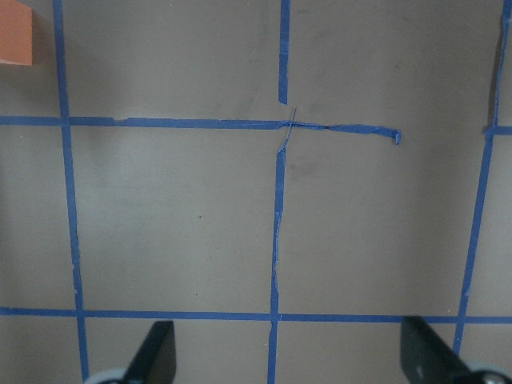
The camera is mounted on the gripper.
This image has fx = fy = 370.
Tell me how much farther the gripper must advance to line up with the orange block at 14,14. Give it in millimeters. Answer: 227 millimeters
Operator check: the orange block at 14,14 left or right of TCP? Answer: left
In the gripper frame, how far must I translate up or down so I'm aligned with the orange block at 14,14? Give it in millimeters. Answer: up 214 millimeters
